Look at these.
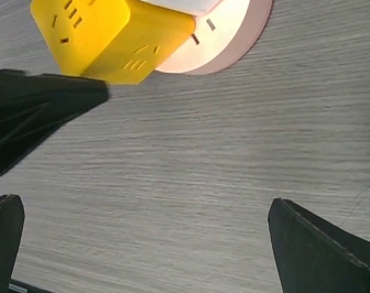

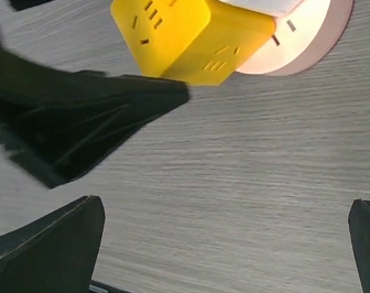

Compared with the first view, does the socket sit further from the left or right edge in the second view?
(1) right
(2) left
(2)
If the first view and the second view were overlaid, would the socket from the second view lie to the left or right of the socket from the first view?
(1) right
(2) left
(1)
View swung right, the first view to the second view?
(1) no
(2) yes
(1)
